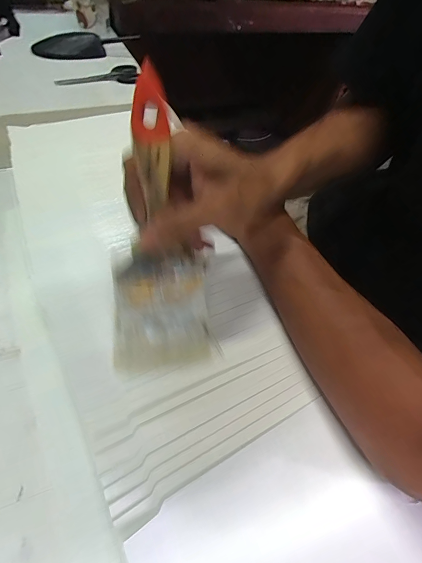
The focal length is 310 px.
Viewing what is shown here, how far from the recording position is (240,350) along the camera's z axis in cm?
27.5

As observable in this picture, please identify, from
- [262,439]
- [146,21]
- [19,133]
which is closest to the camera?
[262,439]

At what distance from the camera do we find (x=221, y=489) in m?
0.207

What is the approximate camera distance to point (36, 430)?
9.14 inches

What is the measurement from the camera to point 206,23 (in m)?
0.803

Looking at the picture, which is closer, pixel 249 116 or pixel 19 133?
pixel 19 133

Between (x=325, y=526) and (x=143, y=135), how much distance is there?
0.931 feet

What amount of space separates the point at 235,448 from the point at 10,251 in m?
0.296

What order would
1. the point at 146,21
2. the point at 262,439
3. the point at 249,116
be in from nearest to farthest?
1. the point at 262,439
2. the point at 146,21
3. the point at 249,116

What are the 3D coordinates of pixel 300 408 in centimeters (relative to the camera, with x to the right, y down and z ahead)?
(7.2, 10.2, 25.0)

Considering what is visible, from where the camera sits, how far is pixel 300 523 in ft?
0.684

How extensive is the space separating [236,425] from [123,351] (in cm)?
10.5

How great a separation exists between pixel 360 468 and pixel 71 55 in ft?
2.717

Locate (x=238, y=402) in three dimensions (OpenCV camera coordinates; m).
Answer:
(0.022, 0.095, 0.244)

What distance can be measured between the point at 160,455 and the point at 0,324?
0.187m

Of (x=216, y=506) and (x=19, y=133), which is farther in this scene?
(x=19, y=133)

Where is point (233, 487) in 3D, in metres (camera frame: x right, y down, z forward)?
(0.015, 0.139, 0.209)

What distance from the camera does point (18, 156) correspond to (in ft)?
1.263

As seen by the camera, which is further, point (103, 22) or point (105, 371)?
point (103, 22)

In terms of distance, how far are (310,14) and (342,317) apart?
3.351ft

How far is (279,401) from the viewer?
0.252 metres

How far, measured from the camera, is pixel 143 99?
187 millimetres

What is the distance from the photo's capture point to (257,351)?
0.277 meters
